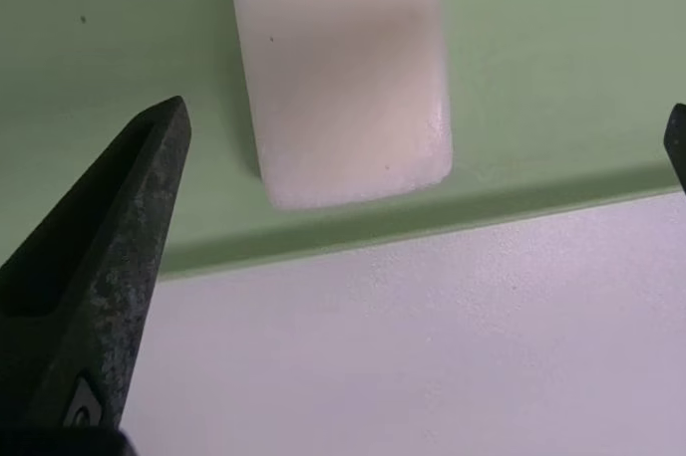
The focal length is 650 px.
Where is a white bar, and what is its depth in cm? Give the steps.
Location: (343, 61)
Edges: (245, 72), (446, 44)
Size in the image = sqrt((446 - 245)^2 + (72 - 44)^2) = 203 px
True size ≈ 5.9 cm
Depth = focal length * true size / size in the image = 650 * 5.9 / 203 = 18.9 cm
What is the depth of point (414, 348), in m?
0.24
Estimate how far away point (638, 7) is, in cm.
22.5
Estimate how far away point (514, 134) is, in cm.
22.9
